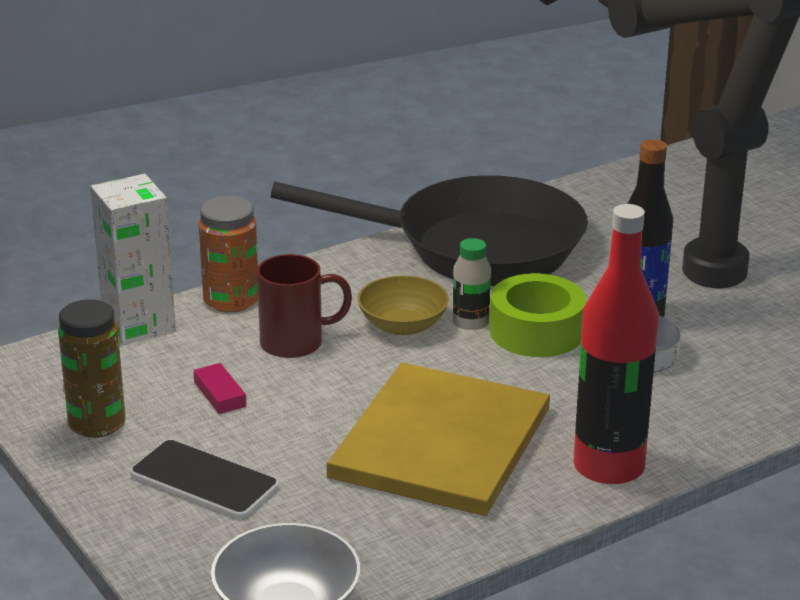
straight-line distance the phone at (205, 478) to the block at (219, 388): 16 centimeters
depth of the surface at (226, 190): 428 centimeters
lens-to-phone at (205, 478) distance: 186 centimeters
lens-to-block at (219, 388) distance: 199 centimeters
range to the surface at (557, 51): 503 centimeters
the surface at (90, 531) depth estimate: 180 centimeters
measured distance the bottle at (471, 286) to the surface at (125, 532): 53 centimeters
foreground pick, the surface at (125, 532) vs the bottle at (471, 286): the surface at (125, 532)
